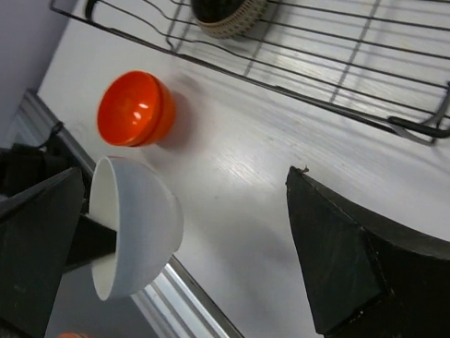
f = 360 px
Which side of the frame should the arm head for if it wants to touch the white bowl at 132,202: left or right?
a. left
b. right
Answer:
a.
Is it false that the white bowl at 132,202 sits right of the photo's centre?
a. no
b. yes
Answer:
b.
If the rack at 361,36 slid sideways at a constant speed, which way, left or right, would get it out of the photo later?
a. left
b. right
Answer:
a.
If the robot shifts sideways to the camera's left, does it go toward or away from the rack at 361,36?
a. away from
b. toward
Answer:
a.
